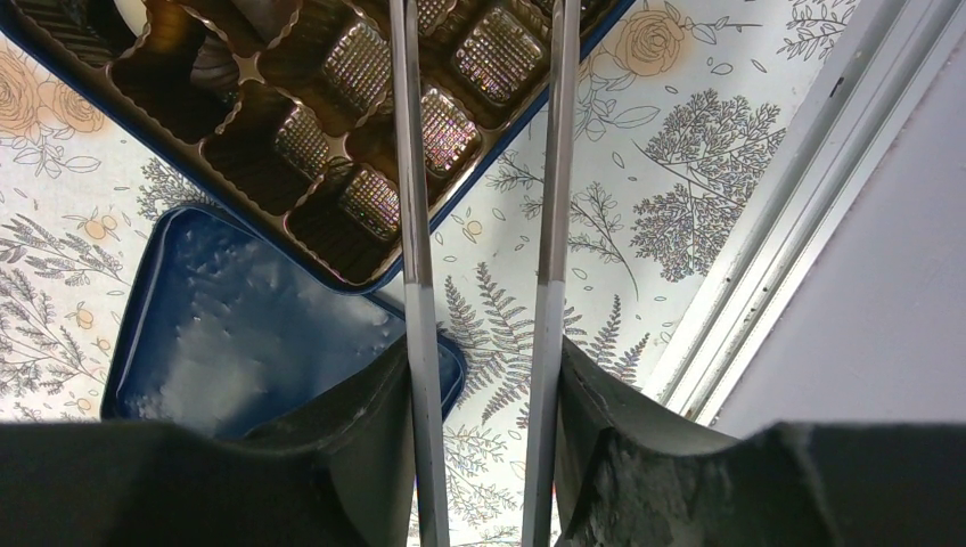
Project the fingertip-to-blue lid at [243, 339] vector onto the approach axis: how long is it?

about 7.5 centimetres

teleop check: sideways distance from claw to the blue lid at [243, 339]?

left 14.2 centimetres

